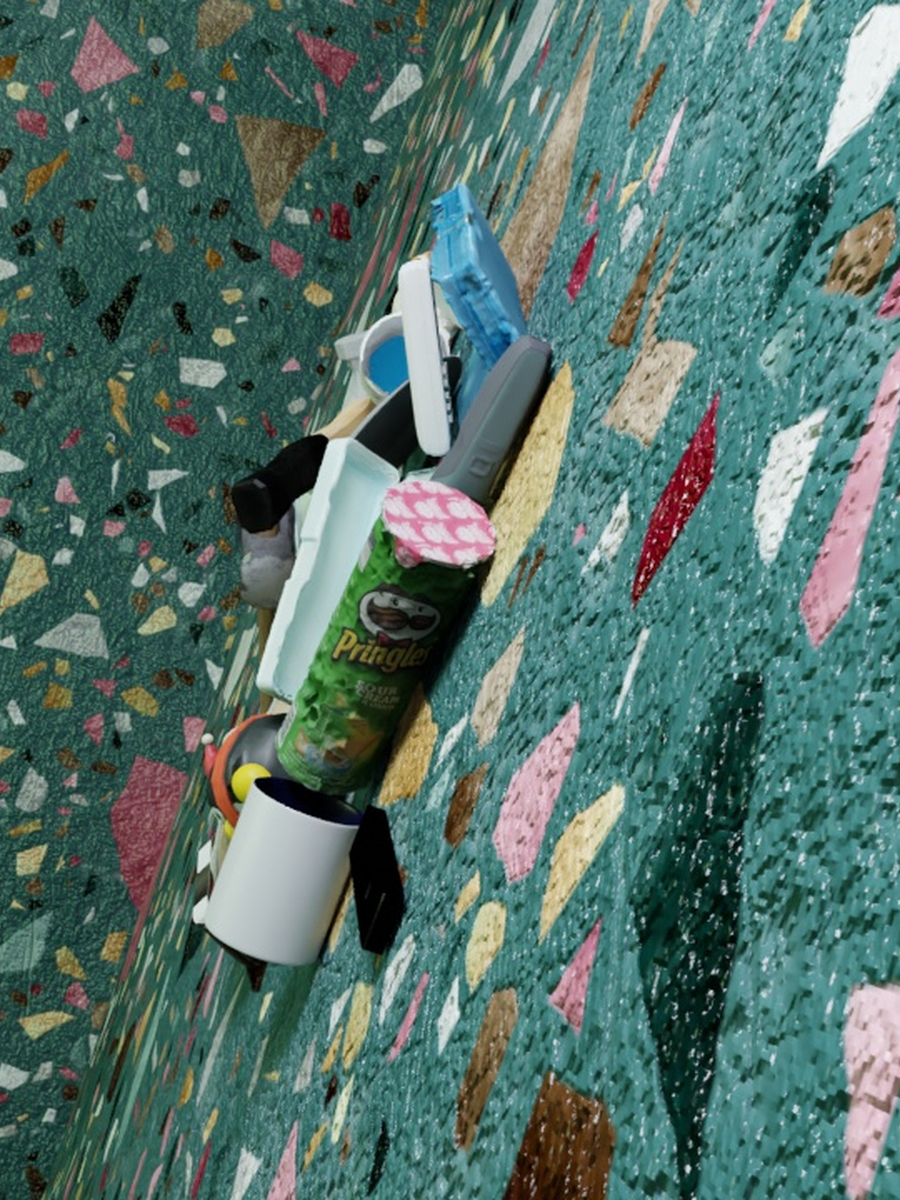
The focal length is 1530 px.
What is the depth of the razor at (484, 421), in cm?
92.3
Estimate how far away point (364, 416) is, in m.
1.203
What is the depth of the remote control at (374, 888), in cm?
86.7
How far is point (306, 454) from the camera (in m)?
1.269
